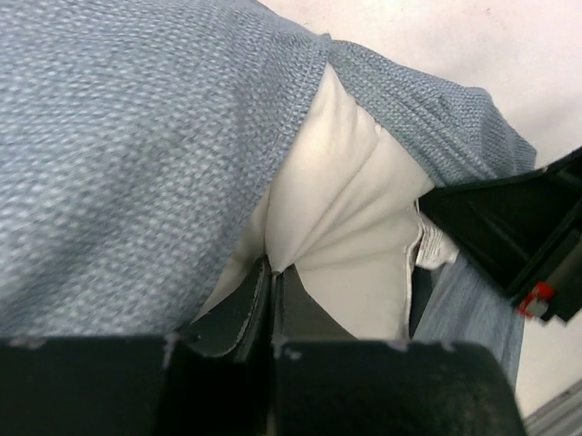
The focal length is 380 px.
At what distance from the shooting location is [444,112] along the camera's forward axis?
176mm

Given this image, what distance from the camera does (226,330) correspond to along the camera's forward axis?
0.257 ft

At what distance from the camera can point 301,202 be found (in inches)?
5.44

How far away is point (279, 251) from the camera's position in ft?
0.459

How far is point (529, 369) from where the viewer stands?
0.340 m

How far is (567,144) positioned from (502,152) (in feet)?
0.759

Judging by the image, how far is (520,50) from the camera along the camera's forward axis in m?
0.350

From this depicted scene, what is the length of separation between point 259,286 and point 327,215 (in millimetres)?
51

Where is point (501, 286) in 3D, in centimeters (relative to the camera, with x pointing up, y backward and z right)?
(-3.3, -18.1, 10.3)

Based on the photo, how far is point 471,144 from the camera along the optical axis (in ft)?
0.587

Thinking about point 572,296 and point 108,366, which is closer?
point 108,366

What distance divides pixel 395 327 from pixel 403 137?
0.095m

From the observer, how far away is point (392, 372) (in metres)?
0.031

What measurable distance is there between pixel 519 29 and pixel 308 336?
402 millimetres

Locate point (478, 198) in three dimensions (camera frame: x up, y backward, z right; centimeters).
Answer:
(1.0, -18.4, 9.3)

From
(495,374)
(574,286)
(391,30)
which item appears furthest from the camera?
(391,30)

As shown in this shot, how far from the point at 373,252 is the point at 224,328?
11.7cm

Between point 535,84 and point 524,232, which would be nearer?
point 524,232

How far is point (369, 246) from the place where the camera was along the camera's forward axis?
0.592 ft

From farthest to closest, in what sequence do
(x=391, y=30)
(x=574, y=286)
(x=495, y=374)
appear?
1. (x=391, y=30)
2. (x=574, y=286)
3. (x=495, y=374)

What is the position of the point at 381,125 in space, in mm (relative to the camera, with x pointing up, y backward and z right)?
(43, -175, 42)

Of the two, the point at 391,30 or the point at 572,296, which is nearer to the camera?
the point at 572,296

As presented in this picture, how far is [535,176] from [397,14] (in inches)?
8.84
